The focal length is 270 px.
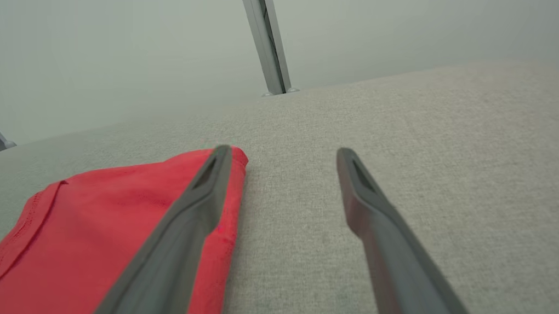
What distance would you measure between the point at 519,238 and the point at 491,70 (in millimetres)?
270

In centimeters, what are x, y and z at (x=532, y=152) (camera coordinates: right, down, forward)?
(20.5, -0.3, 20.4)

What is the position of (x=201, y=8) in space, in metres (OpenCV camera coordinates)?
(-0.181, -0.344, 0.593)

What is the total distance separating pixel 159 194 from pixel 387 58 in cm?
60.8

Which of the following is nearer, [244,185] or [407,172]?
[407,172]

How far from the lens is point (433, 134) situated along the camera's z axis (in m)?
0.247

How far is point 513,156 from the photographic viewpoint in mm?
206

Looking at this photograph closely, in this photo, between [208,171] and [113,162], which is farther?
[113,162]

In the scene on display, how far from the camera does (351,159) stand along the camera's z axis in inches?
3.81

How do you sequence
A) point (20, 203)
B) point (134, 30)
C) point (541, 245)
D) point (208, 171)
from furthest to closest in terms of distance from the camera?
point (134, 30) → point (20, 203) → point (541, 245) → point (208, 171)

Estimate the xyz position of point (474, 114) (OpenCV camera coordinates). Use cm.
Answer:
(19.7, -4.3, 25.8)

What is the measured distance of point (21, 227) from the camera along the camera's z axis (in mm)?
219

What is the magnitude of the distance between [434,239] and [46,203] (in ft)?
1.004

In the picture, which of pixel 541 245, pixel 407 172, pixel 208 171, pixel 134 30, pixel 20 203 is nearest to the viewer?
pixel 208 171

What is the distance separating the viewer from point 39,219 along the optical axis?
220 millimetres

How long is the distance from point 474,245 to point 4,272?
315 mm

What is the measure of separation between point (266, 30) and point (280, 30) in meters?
0.038

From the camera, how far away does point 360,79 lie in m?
0.657

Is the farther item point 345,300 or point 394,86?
point 394,86

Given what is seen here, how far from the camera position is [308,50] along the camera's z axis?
0.630 meters

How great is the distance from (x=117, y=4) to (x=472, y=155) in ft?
2.496

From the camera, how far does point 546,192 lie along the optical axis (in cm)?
17.5

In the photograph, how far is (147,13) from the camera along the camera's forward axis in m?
0.612
